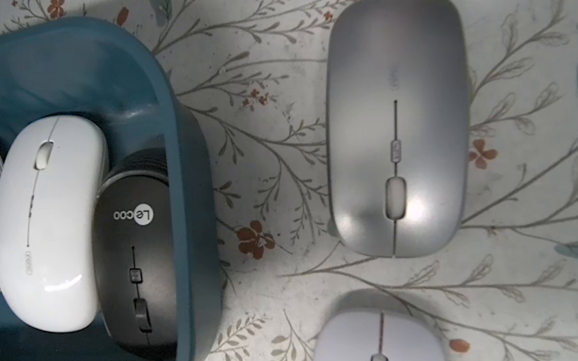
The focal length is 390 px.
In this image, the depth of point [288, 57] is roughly 0.203 meters.
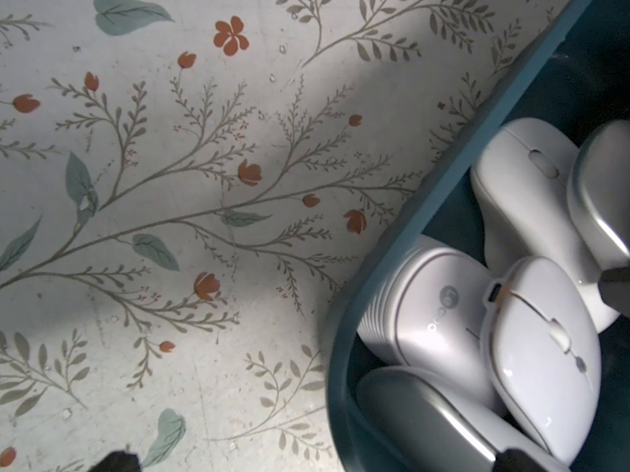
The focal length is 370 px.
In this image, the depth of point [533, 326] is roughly 0.137 meters.
